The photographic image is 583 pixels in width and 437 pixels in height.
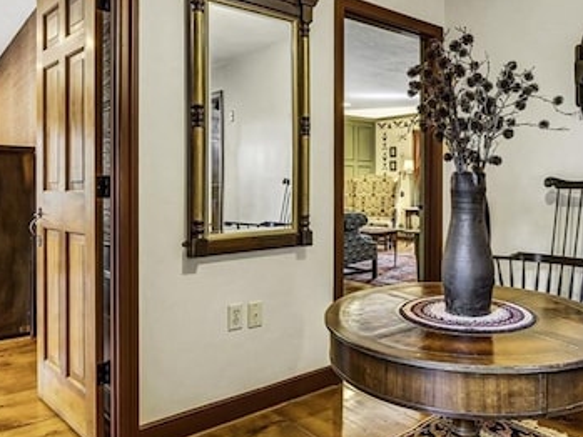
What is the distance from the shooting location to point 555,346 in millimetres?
1159

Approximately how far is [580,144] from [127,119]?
2.35m

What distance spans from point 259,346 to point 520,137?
6.49ft

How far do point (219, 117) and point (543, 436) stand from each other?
2.10 meters

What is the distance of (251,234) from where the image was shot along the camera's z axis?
2552mm

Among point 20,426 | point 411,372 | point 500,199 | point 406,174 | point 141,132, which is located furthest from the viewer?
point 406,174

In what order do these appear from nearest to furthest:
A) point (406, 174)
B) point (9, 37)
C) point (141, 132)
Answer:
point (141, 132) < point (9, 37) < point (406, 174)

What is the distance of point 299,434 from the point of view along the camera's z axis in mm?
2351

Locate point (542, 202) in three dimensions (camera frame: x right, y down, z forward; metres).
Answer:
(1.51, -0.10, 2.90)

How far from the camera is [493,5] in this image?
3.08 meters

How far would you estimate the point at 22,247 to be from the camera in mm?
4180

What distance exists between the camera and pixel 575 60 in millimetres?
2653

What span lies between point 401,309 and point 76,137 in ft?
5.74

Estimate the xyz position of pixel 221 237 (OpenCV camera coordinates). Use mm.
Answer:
(-317, 87, 2438)

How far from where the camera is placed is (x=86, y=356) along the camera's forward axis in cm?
238

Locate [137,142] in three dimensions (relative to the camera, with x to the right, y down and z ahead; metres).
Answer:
(-0.63, -0.32, 2.19)

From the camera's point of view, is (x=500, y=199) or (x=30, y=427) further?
(x=500, y=199)

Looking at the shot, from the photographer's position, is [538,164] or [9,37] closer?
[538,164]

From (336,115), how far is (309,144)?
0.27 metres

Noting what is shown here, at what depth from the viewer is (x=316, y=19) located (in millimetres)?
2746

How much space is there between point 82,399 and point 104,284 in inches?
21.7

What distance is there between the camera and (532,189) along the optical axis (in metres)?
2.94

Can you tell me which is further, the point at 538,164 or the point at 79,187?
the point at 538,164
